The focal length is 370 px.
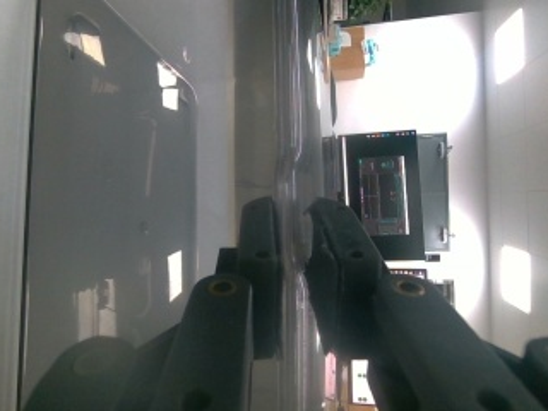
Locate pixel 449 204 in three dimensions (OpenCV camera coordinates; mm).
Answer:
(1761, -9, 3790)

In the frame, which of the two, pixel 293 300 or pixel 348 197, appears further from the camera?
pixel 348 197

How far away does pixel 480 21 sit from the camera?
145.78 inches

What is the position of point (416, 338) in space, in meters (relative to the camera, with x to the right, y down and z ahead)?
(0.021, 0.020, 0.056)

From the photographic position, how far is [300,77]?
0.316 ft

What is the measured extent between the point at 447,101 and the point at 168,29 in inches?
159.20

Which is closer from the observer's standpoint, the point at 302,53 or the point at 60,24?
the point at 302,53

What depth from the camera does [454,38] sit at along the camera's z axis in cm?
374.5

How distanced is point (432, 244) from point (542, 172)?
3.882ft

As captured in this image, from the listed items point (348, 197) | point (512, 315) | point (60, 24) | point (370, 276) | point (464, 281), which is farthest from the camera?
point (464, 281)

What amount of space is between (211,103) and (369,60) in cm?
395.0

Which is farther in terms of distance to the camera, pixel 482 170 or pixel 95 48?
pixel 482 170

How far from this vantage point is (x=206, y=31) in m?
0.329

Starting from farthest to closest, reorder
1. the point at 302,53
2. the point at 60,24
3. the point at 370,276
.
1. the point at 60,24
2. the point at 302,53
3. the point at 370,276

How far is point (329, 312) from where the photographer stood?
79 mm

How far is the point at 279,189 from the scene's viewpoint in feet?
0.298

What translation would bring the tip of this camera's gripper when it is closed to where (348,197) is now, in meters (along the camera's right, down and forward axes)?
(0.347, -0.043, 1.668)

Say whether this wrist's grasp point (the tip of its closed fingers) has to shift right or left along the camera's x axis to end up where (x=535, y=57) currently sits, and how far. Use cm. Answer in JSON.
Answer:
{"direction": "right", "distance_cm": 207.8}

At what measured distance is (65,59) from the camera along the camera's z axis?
157 mm

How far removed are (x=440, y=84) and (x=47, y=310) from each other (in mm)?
4219

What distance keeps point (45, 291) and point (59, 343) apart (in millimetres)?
23

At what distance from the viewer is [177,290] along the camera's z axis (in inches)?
10.08

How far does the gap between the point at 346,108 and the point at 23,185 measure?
4015mm

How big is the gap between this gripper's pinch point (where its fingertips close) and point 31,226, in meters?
0.098

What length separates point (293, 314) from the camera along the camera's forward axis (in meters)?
0.086

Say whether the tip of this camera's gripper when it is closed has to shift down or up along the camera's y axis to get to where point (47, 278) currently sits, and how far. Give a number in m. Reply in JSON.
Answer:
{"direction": "down", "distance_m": 0.022}

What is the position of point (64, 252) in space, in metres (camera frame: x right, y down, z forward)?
(-0.088, 0.020, 0.153)
